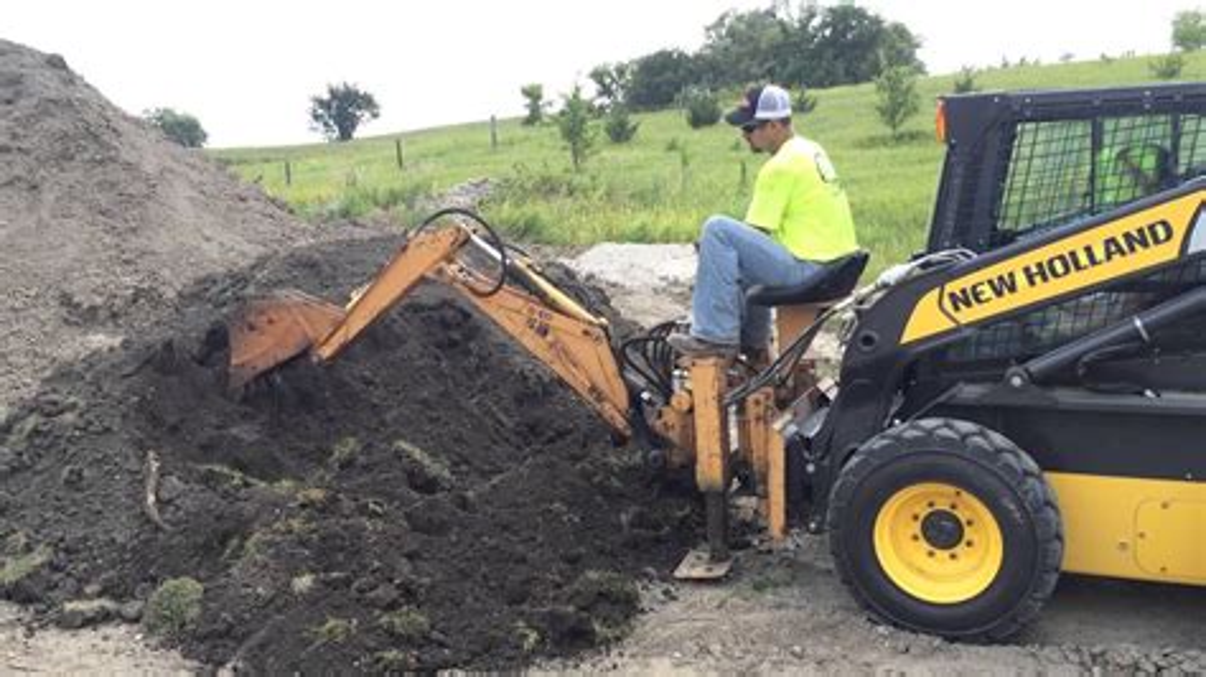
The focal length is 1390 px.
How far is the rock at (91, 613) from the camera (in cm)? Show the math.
Edges: (57, 614), (118, 611)
Physical span: about 27.9 cm
Apparent span = sqrt((118 - 57)^2 + (614 - 611)^2) = 61 px
Distance from the camera = focal length * physical span / apparent span = 1390 * 27.9 / 61 = 635.8 cm
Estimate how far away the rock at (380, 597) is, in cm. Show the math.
Edges: (368, 602), (398, 589)
Physical span: about 14.0 cm
Apparent span = sqrt((398 - 368)^2 + (602 - 589)^2) = 33 px
Distance from the camera = focal length * physical span / apparent span = 1390 * 14.0 / 33 = 589.7 cm
